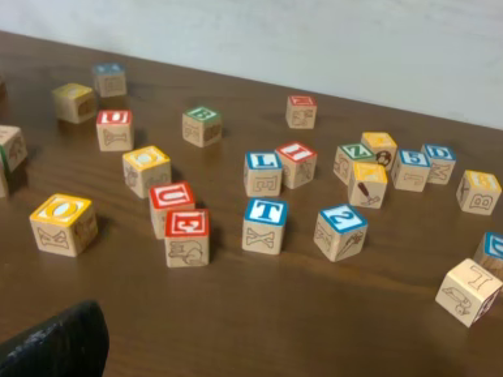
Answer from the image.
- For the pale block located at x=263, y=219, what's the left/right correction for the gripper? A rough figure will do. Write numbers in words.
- thirty-eight millimetres left
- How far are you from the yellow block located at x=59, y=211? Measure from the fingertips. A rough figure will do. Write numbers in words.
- two hundred sixty-three millimetres
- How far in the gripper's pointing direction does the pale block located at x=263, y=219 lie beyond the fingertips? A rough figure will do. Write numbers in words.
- two hundred one millimetres
